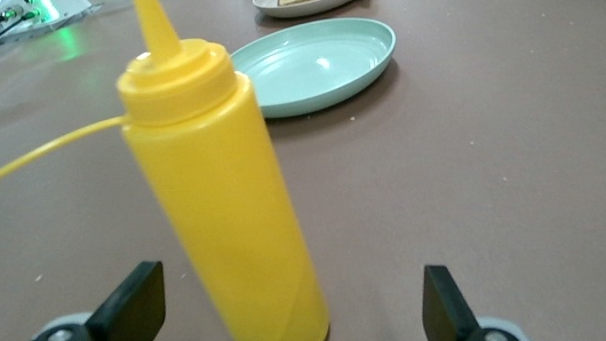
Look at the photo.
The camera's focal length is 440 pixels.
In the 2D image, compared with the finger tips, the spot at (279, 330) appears lower.
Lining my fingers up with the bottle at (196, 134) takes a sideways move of 31 mm left.
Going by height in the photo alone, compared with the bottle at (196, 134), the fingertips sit lower.
